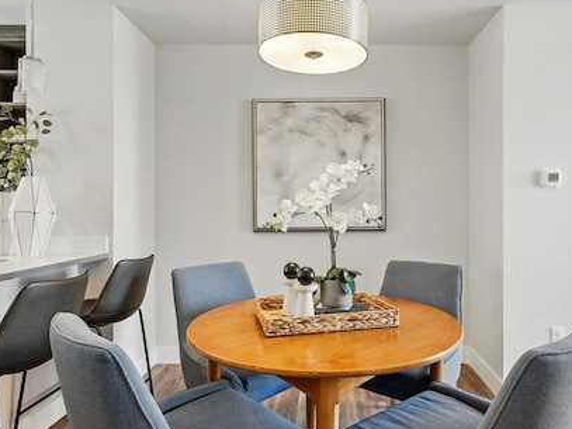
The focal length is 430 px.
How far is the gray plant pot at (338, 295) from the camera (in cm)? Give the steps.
Edges: (320, 294), (353, 294)
Actual size ≈ 12.7 cm
Apparent size = 353 - 320 = 33 px
Distance = focal length × actual size / apparent size = 430 × 12.7 / 33 = 165.5 cm
